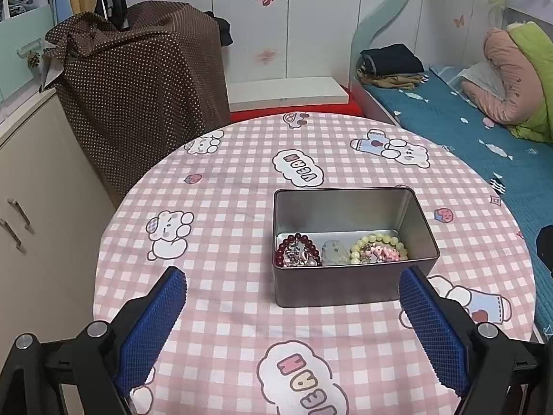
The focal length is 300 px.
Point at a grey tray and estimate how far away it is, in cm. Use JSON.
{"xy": [345, 216], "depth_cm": 32.1}
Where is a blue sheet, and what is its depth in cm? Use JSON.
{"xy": [540, 166], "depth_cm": 96.0}
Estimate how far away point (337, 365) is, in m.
0.22
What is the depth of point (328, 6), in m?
1.38
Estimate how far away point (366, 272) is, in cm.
23.1
